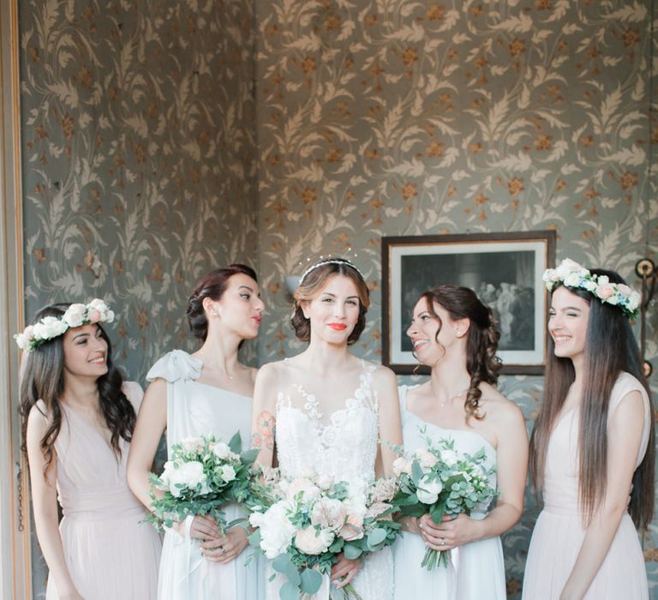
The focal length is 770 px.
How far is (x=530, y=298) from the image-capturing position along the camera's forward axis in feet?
14.6

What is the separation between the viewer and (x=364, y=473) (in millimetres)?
2381

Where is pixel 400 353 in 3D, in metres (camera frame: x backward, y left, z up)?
(-4.73, -0.44, -0.33)

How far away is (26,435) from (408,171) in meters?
2.90

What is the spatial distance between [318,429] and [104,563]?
90 centimetres

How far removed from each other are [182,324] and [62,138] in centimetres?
130

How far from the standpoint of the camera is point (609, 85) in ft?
14.3

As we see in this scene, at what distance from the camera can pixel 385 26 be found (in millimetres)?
4777

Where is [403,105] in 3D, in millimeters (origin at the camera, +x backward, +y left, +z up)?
(-4738, -462, 1195)

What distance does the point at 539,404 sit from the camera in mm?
4453

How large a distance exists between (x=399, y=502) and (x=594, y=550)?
0.74 m

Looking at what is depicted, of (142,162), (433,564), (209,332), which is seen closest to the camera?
(433,564)

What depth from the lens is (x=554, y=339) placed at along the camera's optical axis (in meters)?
2.72

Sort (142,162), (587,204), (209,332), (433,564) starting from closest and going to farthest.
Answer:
(433,564)
(209,332)
(142,162)
(587,204)

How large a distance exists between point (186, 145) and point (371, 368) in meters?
2.05

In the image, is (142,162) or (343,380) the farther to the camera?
(142,162)

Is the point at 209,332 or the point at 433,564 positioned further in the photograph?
the point at 209,332

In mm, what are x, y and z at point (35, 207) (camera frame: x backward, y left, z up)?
(-2873, 1096, 344)

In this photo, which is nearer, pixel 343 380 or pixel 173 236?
pixel 343 380

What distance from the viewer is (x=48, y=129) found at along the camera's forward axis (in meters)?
2.95

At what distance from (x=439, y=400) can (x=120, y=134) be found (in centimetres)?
184

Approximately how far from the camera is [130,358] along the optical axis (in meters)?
3.49

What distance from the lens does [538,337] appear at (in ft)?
14.6
